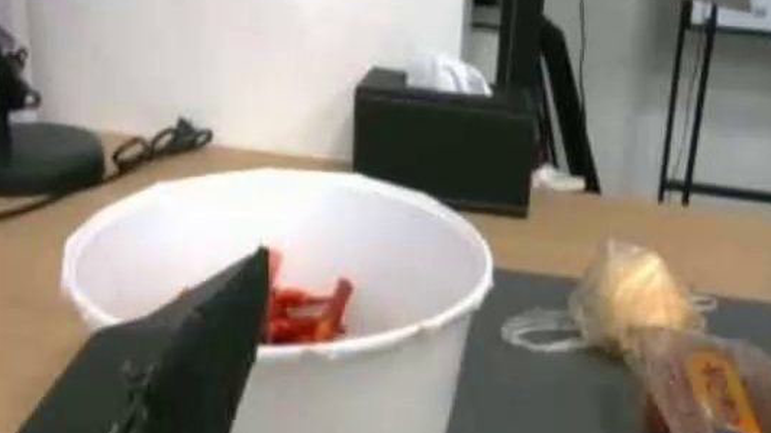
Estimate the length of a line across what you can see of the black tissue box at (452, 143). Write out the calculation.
True size ~ 19.8 cm
Opposite edges: (354, 126), (536, 159)
Size in the image = sqrt((536 - 354)**2 + (159 - 126)**2) = 185 px
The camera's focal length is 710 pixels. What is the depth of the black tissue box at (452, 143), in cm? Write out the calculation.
Distance from the camera = focal length * true size / size in the image = 710 * 19.8 / 185 = 76.0 cm
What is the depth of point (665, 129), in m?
2.888
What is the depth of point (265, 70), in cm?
86.5
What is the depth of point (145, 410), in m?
0.086
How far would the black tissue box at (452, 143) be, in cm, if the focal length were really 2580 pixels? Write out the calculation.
Distance from the camera = focal length * true size / size in the image = 2580 * 19.8 / 185 = 276.1 cm
